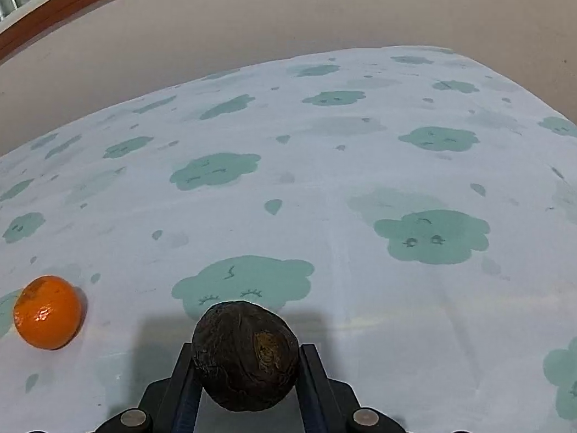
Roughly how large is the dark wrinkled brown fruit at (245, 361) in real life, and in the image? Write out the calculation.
Real size ≈ 3.6 cm
Endpoints: (245, 301), (245, 410)
Size in the image = 410 − 301 = 109 px
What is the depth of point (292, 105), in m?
0.319
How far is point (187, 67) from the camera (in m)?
0.637
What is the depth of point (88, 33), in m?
0.563
